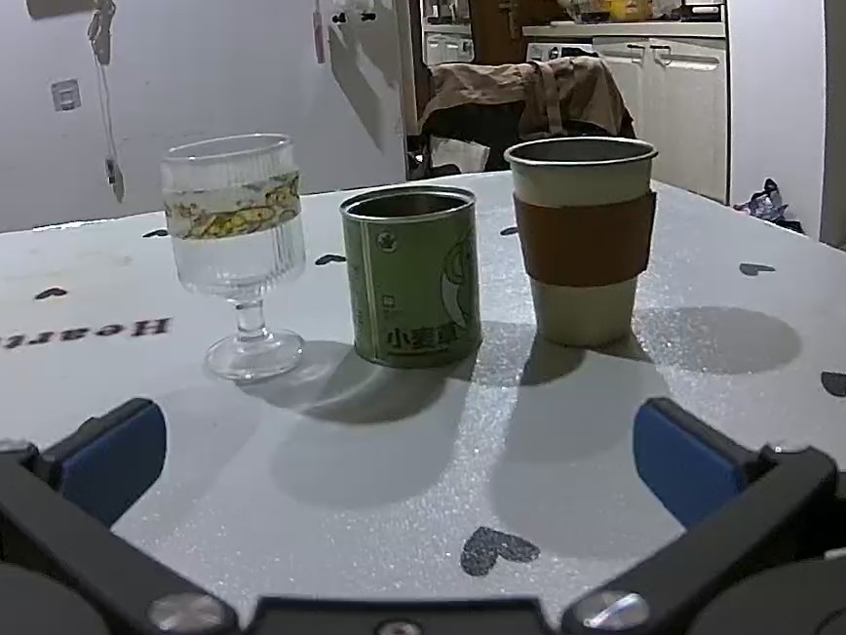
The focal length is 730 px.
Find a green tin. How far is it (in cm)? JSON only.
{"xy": [412, 275], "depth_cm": 36.2}
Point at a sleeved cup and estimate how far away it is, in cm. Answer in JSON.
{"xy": [583, 241], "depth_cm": 36.2}
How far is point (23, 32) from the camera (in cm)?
120.8
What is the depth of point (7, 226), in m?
1.280
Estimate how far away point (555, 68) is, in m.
1.414
